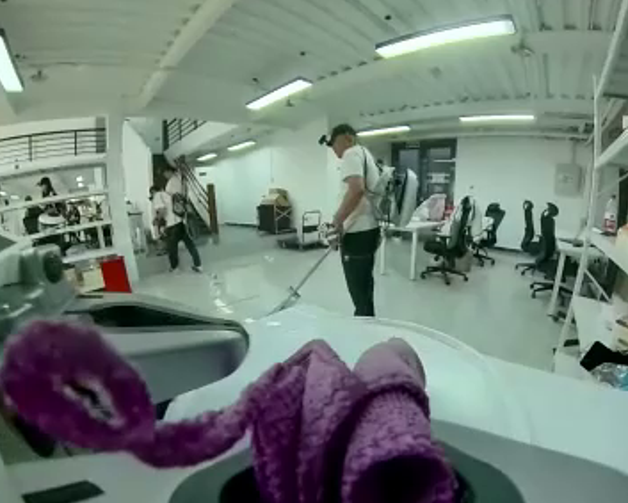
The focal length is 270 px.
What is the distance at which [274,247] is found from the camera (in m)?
5.839

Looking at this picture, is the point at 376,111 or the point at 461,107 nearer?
the point at 461,107

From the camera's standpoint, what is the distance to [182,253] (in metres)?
4.610

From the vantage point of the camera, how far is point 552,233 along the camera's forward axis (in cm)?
255.6

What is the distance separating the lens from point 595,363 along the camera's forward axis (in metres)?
0.571

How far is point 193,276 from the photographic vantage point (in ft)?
13.733

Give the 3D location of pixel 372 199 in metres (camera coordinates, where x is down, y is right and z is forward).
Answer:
(-0.347, 0.384, 1.739)

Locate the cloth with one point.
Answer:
[351, 445]

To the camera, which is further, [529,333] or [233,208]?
[233,208]

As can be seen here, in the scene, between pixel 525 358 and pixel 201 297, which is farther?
pixel 201 297

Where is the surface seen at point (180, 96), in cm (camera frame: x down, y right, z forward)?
(-241.2, -210.4, 378.0)

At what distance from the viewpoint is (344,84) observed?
11.421ft

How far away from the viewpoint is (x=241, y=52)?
278.8 cm

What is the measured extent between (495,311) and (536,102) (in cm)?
363.5

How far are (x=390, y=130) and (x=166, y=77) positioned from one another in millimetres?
4106

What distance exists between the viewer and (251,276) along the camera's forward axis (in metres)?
4.048

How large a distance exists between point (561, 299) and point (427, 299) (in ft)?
5.568

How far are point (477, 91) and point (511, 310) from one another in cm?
351.3
